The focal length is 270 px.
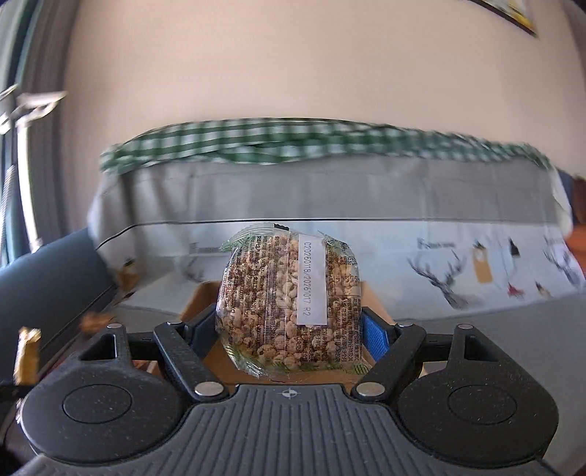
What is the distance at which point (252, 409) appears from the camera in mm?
51

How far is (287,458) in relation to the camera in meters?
0.037

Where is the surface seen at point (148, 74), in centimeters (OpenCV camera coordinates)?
(-51.8, -62.7, 75.9)

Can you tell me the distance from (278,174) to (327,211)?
16.0 cm

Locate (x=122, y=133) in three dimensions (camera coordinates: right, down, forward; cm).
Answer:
(-61.9, -41.4, 81.0)

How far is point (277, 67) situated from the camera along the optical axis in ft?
2.512

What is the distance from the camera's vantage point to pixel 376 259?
696mm

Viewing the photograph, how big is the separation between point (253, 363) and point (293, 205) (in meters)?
0.611

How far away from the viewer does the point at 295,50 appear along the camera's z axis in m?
0.752

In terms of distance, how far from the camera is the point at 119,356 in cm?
6.4

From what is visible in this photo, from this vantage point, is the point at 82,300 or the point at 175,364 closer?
the point at 175,364

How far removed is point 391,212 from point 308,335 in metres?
0.656

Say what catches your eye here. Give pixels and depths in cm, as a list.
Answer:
- round puffed-grain cake (290, 303): 12.1 cm

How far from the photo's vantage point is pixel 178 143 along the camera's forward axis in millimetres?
672

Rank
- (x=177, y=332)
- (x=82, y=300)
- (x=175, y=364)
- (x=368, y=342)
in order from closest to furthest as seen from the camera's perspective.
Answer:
(x=175, y=364) → (x=177, y=332) → (x=368, y=342) → (x=82, y=300)

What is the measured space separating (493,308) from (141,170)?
3.333ft

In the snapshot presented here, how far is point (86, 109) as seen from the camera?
2.525ft

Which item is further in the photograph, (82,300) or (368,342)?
(82,300)
